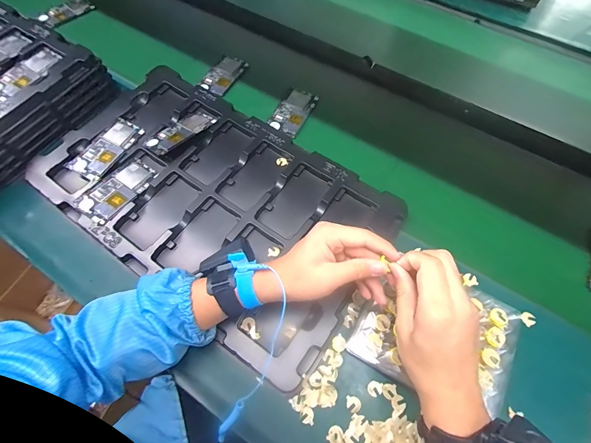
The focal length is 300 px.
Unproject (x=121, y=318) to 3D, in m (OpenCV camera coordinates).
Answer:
(-0.199, 0.112, 0.344)

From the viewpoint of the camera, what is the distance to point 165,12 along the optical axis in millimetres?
1023

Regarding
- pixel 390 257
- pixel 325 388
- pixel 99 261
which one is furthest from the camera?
pixel 99 261

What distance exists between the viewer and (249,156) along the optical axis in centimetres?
52.6

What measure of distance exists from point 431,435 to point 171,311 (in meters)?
0.289

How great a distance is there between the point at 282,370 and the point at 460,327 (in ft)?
0.725

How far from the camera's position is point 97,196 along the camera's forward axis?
0.480 metres

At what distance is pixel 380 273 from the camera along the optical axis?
32.5 cm

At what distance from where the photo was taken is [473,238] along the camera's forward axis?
51.6 centimetres

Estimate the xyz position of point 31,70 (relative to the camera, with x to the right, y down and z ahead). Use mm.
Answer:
(-456, -260, 518)

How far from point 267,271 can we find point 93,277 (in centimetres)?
28.8

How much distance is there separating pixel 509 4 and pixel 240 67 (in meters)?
0.731

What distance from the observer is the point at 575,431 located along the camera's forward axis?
376 mm

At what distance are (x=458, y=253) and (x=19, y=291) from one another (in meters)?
1.248

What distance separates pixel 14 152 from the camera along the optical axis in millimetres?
498

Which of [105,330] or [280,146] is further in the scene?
[280,146]

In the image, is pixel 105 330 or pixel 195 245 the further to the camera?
pixel 195 245

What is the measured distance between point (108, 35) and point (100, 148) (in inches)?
17.75

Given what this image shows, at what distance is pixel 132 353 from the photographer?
338 mm

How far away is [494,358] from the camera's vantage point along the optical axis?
355mm

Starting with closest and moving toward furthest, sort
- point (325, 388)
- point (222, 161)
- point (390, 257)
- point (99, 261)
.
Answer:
1. point (390, 257)
2. point (325, 388)
3. point (99, 261)
4. point (222, 161)

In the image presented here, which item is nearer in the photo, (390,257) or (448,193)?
(390,257)

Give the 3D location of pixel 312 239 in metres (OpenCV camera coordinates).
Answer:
(0.019, 0.020, 0.332)
